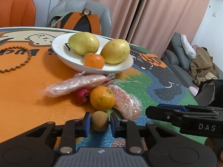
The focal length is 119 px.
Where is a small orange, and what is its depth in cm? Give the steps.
Pixel: (94, 60)
Opposite edges: (83, 58), (104, 63)
Size in pixels = sqrt((104 - 83)**2 + (63 - 58)**2) = 22 px
Real size ~ 4.4 cm
Distance = focal length * real size / size in pixels = 119 * 4.4 / 22 = 23.8 cm
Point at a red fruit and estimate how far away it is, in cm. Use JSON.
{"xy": [82, 96], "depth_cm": 17.7}
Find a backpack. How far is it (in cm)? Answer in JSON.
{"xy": [83, 20], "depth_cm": 69.3}
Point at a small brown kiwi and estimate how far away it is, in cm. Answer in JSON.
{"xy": [99, 121], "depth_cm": 13.9}
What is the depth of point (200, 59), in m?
1.431
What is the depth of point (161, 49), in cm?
184.2
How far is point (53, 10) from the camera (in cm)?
67.8
